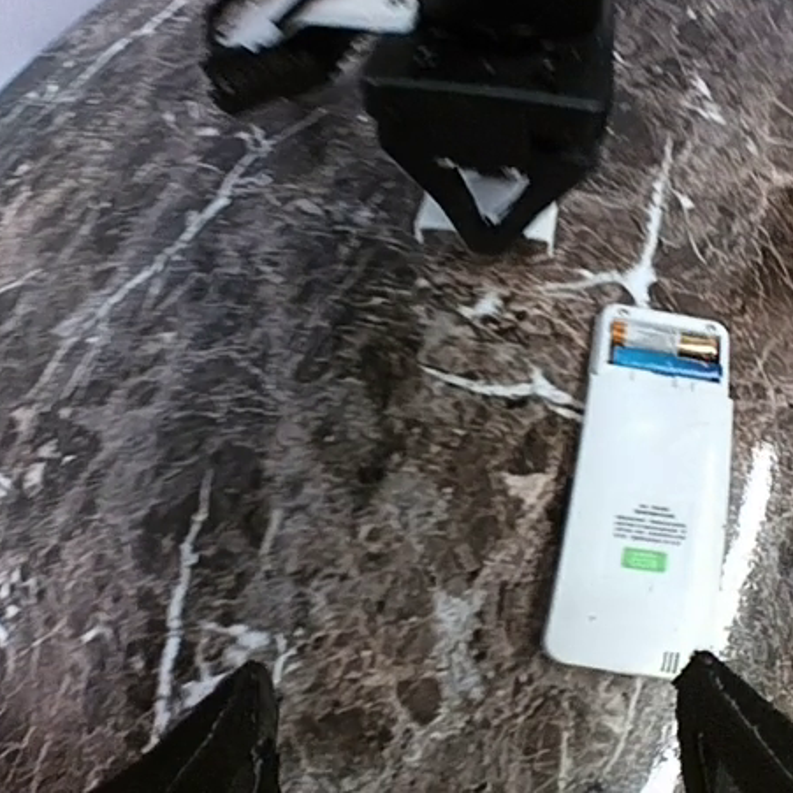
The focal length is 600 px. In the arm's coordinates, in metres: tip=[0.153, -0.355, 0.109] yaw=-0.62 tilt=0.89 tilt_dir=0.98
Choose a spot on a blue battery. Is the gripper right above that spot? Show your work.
Blue battery: at (630, 357)
Spot straight below the gripper: (492, 675)
Gap right in the image ≈ 0.054 m
Gap up in the image ≈ 0.111 m
Image right, in the arm's axes = (cos(yaw), sin(yaw)) = (cos(-0.62), sin(-0.62)) = (0.814, -0.581)
Image up, in the arm's axes = (-sin(yaw), cos(yaw)) = (0.581, 0.814)
Move = gap right × image right + gap up × image up = 0.054 × (0.814, -0.581) + 0.111 × (0.581, 0.814) = (0.108, 0.059) m
Goal = tip + move = (0.153, -0.355) + (0.108, 0.059) = (0.261, -0.296) m
Length of the move = √(0.108² + 0.059²) = 0.123 m
Lined up (within 0.02 m)? 0.123 ≥ 0.02, so no
